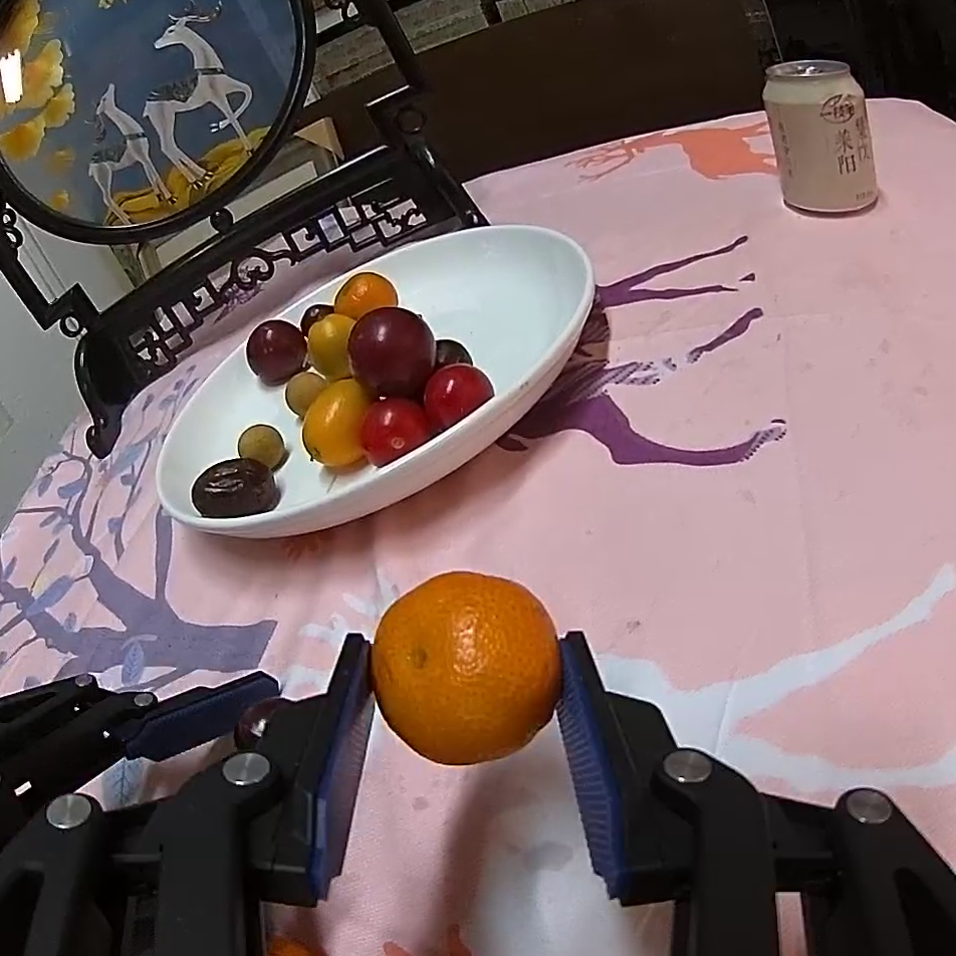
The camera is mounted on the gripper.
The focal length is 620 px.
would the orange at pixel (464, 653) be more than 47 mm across no
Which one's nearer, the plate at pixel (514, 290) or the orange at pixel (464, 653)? the orange
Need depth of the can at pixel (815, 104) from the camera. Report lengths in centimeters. 25.2 cm
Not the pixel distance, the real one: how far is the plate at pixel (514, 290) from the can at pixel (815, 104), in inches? 8.4 in
